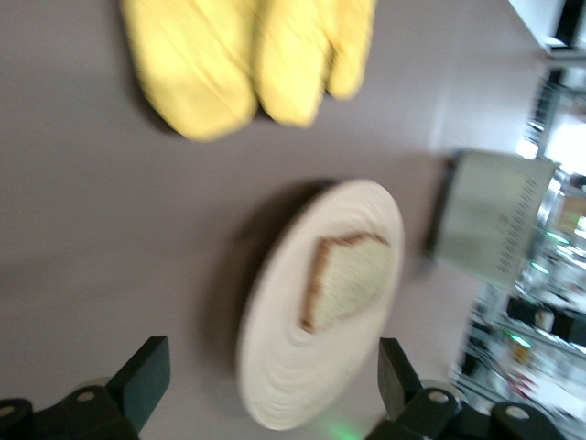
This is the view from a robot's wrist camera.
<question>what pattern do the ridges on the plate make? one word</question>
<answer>Rings</answer>
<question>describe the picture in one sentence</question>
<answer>A slice of bread sits on a white plate on a grey table, with yellow mitts on one side, a pale boxy appliance on the other, and dark gripper fingers in the foreground.</answer>
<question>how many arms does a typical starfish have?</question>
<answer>A typical starfish has five arms.</answer>
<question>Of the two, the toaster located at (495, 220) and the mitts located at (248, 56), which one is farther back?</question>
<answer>The toaster.</answer>
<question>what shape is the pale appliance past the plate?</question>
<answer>Boxy with rounded corners</answer>
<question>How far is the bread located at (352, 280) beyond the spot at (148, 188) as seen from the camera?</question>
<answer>21.3 centimeters.</answer>
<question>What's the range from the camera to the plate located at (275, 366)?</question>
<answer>38.1 centimeters.</answer>
